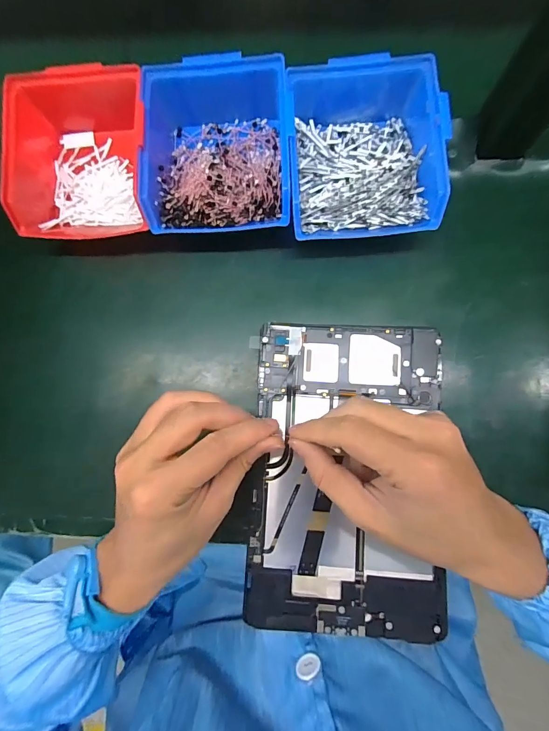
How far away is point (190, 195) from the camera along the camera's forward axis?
0.316 meters

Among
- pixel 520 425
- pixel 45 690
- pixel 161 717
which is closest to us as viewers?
pixel 45 690

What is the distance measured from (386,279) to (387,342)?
7.1 cm

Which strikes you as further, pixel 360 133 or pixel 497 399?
pixel 360 133

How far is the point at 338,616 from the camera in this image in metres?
0.279

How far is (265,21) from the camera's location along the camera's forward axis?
3.039 feet

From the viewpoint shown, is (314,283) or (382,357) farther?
(314,283)

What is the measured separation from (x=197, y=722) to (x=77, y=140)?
51.0 cm

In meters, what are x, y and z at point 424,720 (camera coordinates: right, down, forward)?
(0.101, 0.241, 0.248)

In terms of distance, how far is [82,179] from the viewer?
1.162ft

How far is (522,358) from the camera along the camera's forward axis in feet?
1.050

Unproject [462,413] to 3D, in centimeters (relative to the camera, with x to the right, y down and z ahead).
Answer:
(16.4, 4.2, 32.1)

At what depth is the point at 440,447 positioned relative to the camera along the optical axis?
0.628ft

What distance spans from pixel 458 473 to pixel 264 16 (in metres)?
1.188

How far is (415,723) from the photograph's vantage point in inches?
9.73

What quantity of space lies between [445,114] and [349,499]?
29.6 cm

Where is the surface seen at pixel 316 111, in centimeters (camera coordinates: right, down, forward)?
(3.9, -23.8, 34.3)

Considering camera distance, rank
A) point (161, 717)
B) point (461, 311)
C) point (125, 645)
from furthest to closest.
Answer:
point (125, 645) → point (461, 311) → point (161, 717)

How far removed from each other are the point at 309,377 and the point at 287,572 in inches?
6.11

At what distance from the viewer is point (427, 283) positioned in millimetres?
342

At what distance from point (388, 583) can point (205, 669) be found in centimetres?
17.2

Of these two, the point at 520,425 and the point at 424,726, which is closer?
the point at 424,726

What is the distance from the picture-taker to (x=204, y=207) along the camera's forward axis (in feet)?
1.039
